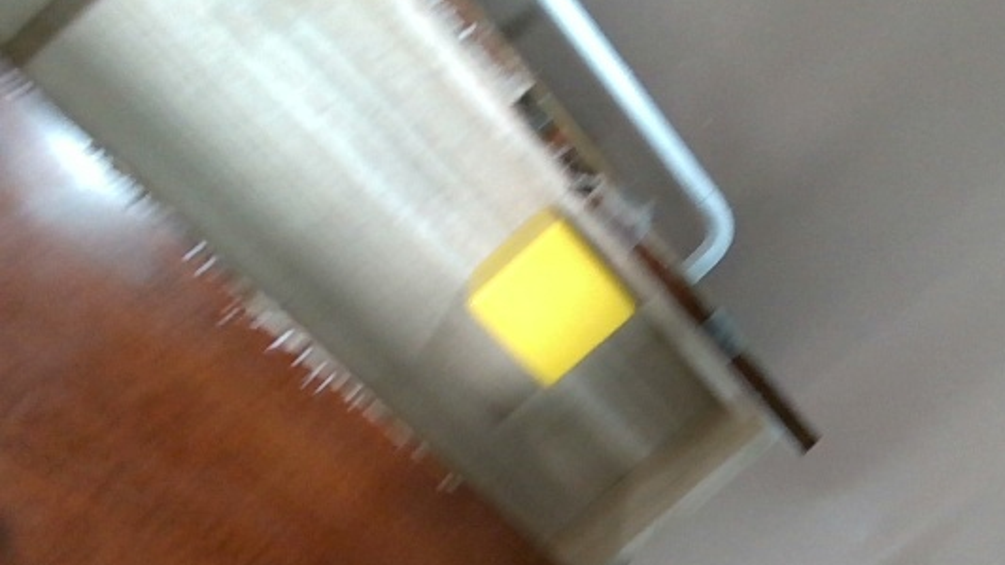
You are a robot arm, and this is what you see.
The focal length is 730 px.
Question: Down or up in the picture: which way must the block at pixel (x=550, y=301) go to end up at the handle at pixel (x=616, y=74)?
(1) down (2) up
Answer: 2

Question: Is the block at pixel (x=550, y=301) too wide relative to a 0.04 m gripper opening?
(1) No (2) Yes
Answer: 2

